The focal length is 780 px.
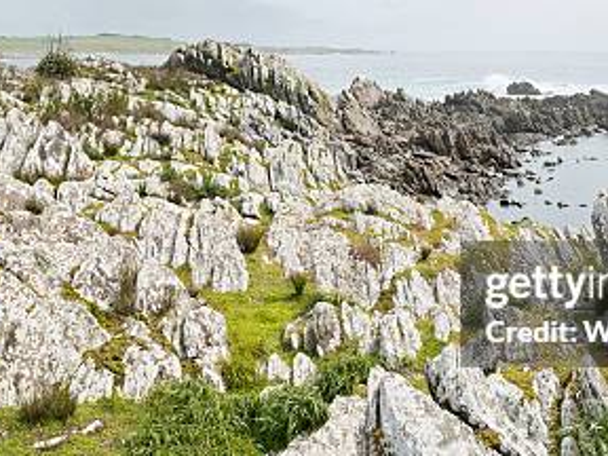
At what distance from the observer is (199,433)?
1382 centimetres

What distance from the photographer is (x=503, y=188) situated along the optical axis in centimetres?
6385

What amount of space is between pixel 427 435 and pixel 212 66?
4916 centimetres

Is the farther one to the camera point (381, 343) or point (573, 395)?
point (381, 343)

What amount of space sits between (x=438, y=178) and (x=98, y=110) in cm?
2978

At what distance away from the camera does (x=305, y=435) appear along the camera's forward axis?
12.0 m

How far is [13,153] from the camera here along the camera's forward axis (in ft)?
100

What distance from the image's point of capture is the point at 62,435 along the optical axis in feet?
48.0

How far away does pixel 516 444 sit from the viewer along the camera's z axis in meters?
10.7

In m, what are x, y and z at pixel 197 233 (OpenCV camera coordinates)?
(-3.28, 0.16, 24.27)

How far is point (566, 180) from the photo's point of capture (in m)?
70.3

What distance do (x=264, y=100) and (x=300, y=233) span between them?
88.3 feet

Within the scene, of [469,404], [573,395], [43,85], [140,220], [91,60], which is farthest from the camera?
[91,60]

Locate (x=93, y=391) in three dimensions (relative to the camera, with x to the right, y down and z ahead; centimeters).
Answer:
(-436, 341, 1647)

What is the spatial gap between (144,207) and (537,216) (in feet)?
124

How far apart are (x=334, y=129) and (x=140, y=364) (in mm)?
44410

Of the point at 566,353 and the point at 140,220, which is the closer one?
the point at 566,353

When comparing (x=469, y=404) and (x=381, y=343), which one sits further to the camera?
(x=381, y=343)

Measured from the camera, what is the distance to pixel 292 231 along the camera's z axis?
85.9 feet

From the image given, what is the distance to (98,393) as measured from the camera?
1646 cm

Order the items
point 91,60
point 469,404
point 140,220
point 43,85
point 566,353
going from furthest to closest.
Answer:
point 91,60
point 43,85
point 140,220
point 566,353
point 469,404

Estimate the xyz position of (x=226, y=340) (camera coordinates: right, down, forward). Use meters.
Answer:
(-1.87, 2.76, 19.19)

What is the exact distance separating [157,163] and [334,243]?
11.3 metres
